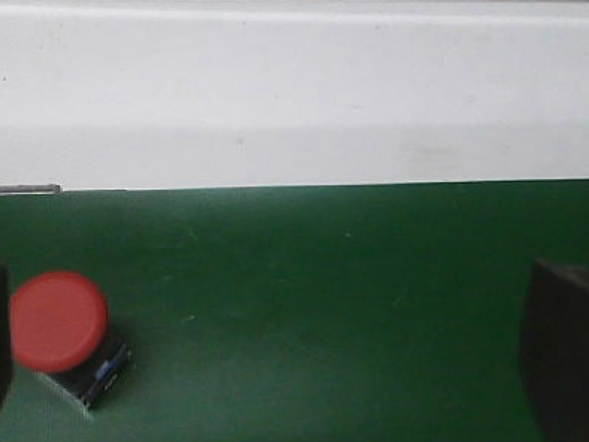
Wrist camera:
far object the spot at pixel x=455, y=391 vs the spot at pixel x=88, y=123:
spot at pixel x=88, y=123
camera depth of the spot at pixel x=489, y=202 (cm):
39
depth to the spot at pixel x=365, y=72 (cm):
50
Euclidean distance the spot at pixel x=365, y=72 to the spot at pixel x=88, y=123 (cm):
19
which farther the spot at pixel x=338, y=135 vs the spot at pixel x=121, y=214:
spot at pixel x=338, y=135
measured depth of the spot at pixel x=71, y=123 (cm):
46
